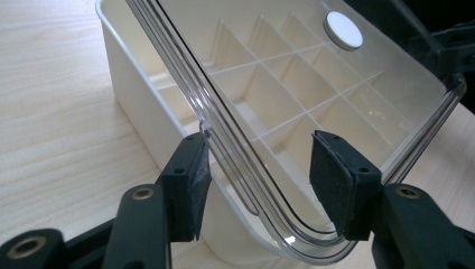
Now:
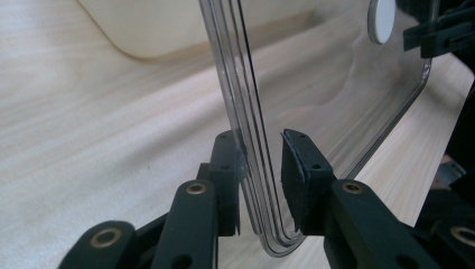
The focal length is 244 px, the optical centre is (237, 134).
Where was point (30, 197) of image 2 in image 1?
out of view
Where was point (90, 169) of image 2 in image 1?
out of view
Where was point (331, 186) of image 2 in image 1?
on the gripper
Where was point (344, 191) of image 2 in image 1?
on the gripper
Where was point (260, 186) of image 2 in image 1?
moved
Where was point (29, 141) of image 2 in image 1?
out of view
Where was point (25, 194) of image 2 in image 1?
out of view
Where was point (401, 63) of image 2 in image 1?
out of view
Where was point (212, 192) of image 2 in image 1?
on the gripper
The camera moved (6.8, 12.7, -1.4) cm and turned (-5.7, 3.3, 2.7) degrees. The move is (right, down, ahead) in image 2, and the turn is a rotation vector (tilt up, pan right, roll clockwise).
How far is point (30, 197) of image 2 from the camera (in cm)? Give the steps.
In image 1: out of view, so can't triangulate
Depth by eye: about 12.3 cm
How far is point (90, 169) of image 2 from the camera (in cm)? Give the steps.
In image 1: out of view, so can't triangulate
Depth by eye: about 13.9 cm
